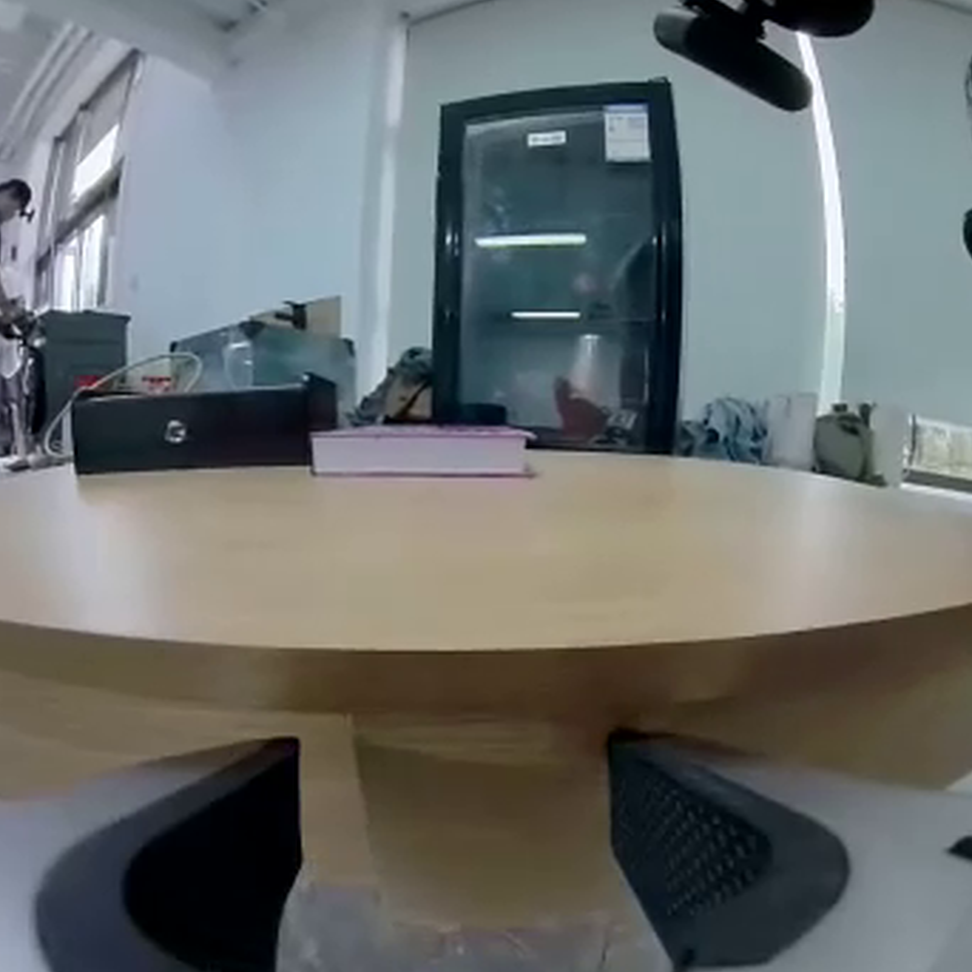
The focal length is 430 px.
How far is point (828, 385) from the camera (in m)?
1.23
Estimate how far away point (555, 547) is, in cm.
14.3
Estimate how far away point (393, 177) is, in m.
1.59
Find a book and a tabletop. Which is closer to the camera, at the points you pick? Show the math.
Book: pixel (419, 453), depth ≈ 29.9 cm
Tabletop: pixel (424, 567), depth ≈ 12.1 cm
Comparison: 12.1 < 29.9
Answer: tabletop
